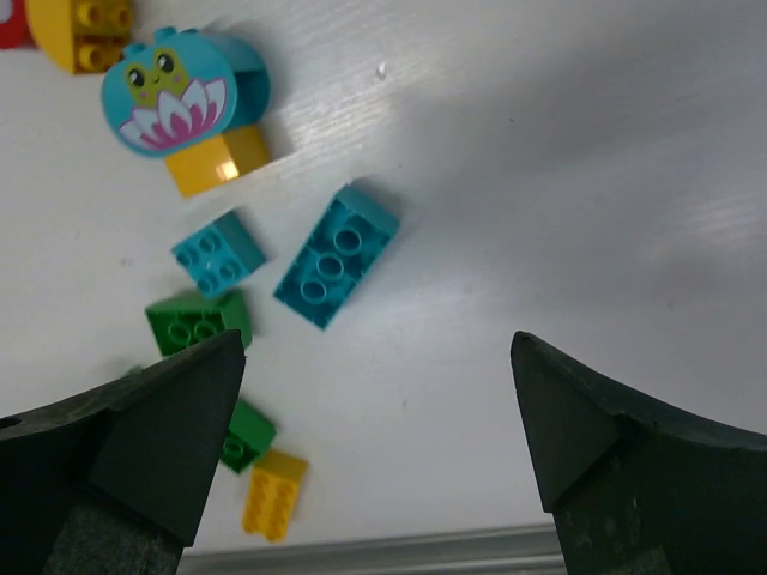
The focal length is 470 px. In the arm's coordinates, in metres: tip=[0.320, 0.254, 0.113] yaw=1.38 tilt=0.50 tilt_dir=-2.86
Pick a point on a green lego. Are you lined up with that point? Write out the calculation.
Green lego: at (182, 320)
Going straight down, the gripper lands at: (427, 250)
Offset right in the image ≈ -0.127 m
Offset up in the image ≈ -0.041 m
Image right, in the arm's axes = (cos(yaw), sin(yaw)) = (cos(1.38), sin(1.38)) = (0.190, 0.982)
Image up, in the arm's axes = (-sin(yaw), cos(yaw)) = (-0.982, 0.190)
Move = offset right * image right + offset up * image up = -0.127 * (0.190, 0.982) + (-0.041) * (-0.982, 0.190) = (0.016, -0.133) m
Target = tip + move = (0.320, 0.254) + (0.016, -0.133) = (0.336, 0.121) m
Distance to move = sqrt(0.016^2 + (-0.133)^2) = 0.134 m
Lined up (within 0.02 m)? 0.134 >= 0.02, so no
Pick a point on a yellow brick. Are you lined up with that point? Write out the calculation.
Yellow brick: at (217, 161)
Going straight down, the gripper lands at: (427, 250)
Offset right in the image ≈ -0.084 m
Offset up in the image ≈ 0.046 m
Image right, in the arm's axes = (cos(yaw), sin(yaw)) = (cos(1.38), sin(1.38)) = (0.190, 0.982)
Image up, in the arm's axes = (-sin(yaw), cos(yaw)) = (-0.982, 0.190)
Move = offset right * image right + offset up * image up = -0.084 * (0.190, 0.982) + 0.046 * (-0.982, 0.190) = (-0.061, -0.074) m
Target = tip + move = (0.320, 0.254) + (-0.061, -0.074) = (0.259, 0.180) m
Distance to move = sqrt((-0.061)^2 + (-0.074)^2) = 0.096 m
Lined up (within 0.02 m)? 0.096 >= 0.02, so no
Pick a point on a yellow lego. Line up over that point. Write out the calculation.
Yellow lego: at (278, 473)
Going straight down, the gripper lands at: (427, 250)
Offset right in the image ≈ -0.088 m
Offset up in the image ≈ -0.151 m
Image right, in the arm's axes = (cos(yaw), sin(yaw)) = (cos(1.38), sin(1.38)) = (0.190, 0.982)
Image up, in the arm's axes = (-sin(yaw), cos(yaw)) = (-0.982, 0.190)
Move = offset right * image right + offset up * image up = -0.088 * (0.190, 0.982) + (-0.151) * (-0.982, 0.190) = (0.132, -0.115) m
Target = tip + move = (0.320, 0.254) + (0.132, -0.115) = (0.452, 0.139) m
Distance to move = sqrt(0.132^2 + (-0.115)^2) = 0.175 m
Lined up before the move (within 0.02 m)? 0.175 >= 0.02, so no
